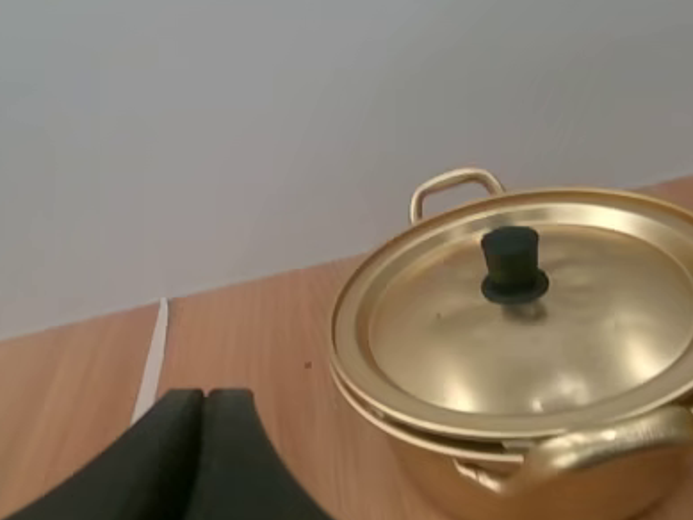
(1) If I'm looking through this camera, how far away is the lid at (x=560, y=308)? Tell me briefly.
Solution: 28.6 cm, roughly.
(2) Estimate the camera's range to the pot at (x=540, y=465). Answer in a sentence.
Solution: It's 21.7 cm away.
(3) Going by depth from the camera, is the surface at (x=296, y=462) the nearer one relative to the surface at (x=620, y=143)?
Solution: yes
(4) Give me the range from the camera to the surface at (x=633, y=251). Tell me briefly.
Solution: 31.7 cm from the camera.
